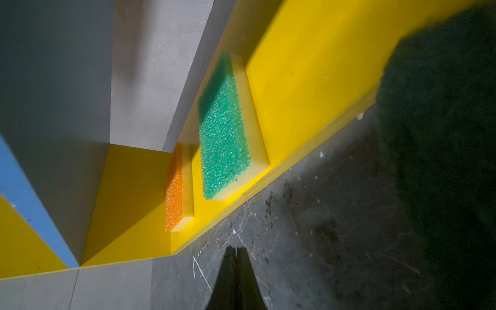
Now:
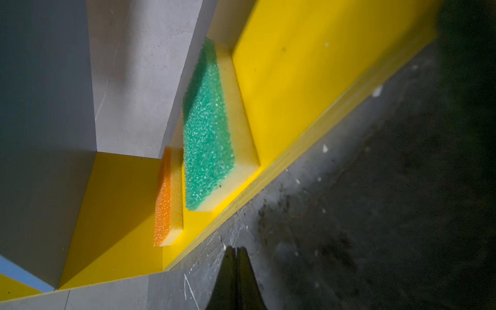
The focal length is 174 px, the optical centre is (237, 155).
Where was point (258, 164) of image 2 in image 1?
[268, 163]
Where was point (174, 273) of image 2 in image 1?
[181, 257]
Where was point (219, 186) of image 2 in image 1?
[235, 180]
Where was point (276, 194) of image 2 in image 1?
[281, 188]
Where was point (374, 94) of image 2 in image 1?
[358, 117]
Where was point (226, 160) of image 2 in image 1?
[244, 160]
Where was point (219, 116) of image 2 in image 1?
[237, 123]
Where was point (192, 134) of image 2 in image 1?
[209, 135]
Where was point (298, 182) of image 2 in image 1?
[299, 179]
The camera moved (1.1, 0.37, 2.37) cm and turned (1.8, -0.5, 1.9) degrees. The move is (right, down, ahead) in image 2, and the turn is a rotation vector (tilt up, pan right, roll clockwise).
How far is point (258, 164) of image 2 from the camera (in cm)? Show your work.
Same point in image 1: (268, 163)
Lens distortion: small
Corrected for the turn = (268, 163) rotated by (-1.8, 0.5, -1.9) degrees = (270, 167)
Parallax in x = 270 - 258 = 12 px
Pixels from centre = 270 - 237 = 33 px
Depth = (focal length * move right - pixels from centre * move ahead) / parallax = (174 * 1.1 - 33 * 2.37) / 12 = (191.4 - 78.21) / 12 = 113.19 / 12 = 9.4 cm
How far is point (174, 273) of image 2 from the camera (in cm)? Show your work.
Same point in image 1: (181, 257)
Lens distortion: small, but non-square pixels can throw off triangulation
Depth by eye ~ 25.8 cm
